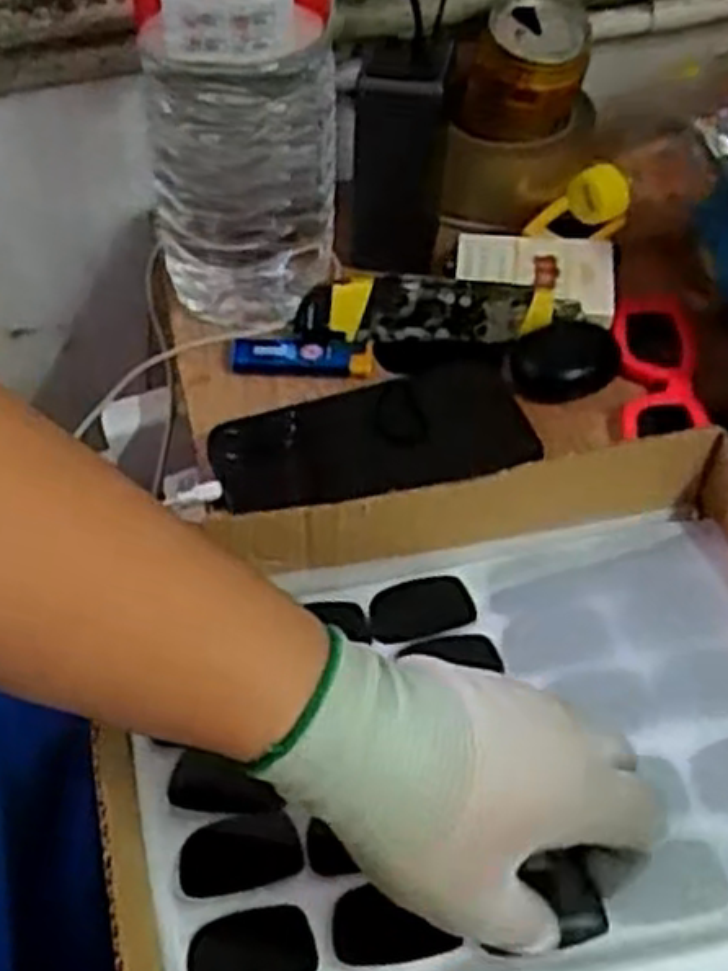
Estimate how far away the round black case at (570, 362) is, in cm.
61.6
